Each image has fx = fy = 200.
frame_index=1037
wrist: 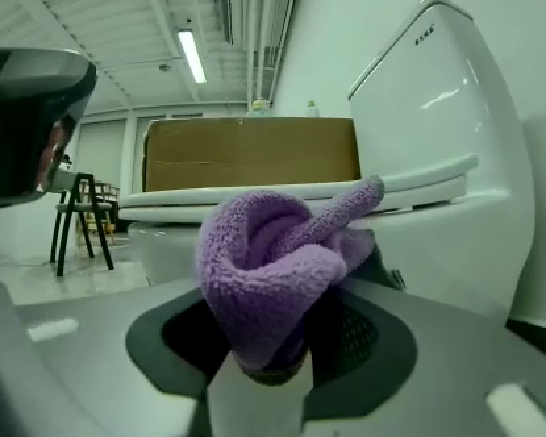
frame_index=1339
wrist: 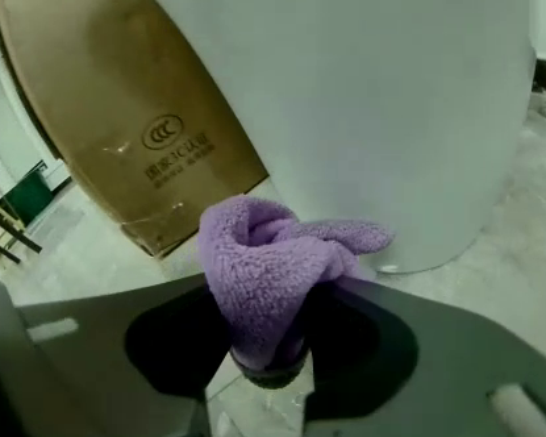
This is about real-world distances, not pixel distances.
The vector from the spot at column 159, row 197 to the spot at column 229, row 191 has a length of 0.12 m.
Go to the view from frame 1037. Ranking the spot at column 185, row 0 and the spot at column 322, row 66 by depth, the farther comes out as the spot at column 185, row 0.
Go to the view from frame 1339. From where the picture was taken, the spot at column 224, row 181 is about 0.34 m away.
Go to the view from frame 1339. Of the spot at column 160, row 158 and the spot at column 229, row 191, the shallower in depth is the spot at column 160, row 158.
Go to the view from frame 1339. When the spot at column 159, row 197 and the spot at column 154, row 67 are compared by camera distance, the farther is the spot at column 159, row 197.
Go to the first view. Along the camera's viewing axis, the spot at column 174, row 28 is 1.80 m out.
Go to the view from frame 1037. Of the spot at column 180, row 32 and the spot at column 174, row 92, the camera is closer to the spot at column 180, row 32.
